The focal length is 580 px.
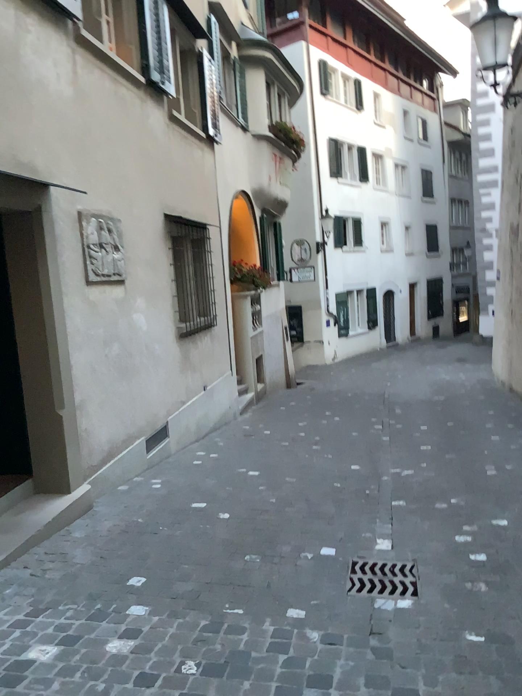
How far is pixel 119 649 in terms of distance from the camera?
7.90 ft

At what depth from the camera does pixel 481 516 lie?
3.95m

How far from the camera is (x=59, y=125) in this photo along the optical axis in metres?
4.50

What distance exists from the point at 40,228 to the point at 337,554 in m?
3.03

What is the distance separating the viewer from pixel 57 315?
431 centimetres

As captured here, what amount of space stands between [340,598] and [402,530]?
112 cm

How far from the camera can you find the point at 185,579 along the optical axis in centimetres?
314

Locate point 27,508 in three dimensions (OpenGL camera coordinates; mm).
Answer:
(-1683, -1216, -4160)

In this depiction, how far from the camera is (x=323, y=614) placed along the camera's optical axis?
2.72 meters

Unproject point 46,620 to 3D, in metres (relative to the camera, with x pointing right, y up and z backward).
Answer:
(-1.00, -1.31, -2.70)

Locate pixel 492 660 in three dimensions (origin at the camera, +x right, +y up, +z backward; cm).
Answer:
(92, -127, -227)

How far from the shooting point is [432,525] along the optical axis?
392cm

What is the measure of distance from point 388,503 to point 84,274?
3.05 meters

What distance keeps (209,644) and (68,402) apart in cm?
247

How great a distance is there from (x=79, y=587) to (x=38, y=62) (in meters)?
3.65

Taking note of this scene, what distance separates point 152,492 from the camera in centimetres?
486

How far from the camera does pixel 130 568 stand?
3305 mm
